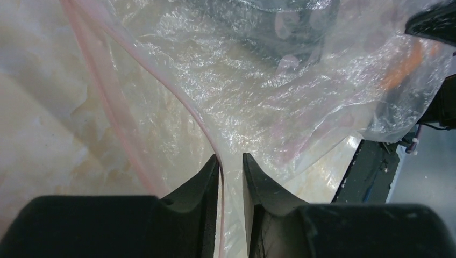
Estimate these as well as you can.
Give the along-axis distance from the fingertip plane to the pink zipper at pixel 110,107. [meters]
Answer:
0.057 m.
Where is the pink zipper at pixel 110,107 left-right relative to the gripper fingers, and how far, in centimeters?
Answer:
Left 10.2 cm.
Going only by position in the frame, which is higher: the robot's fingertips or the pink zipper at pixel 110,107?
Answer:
The pink zipper at pixel 110,107.
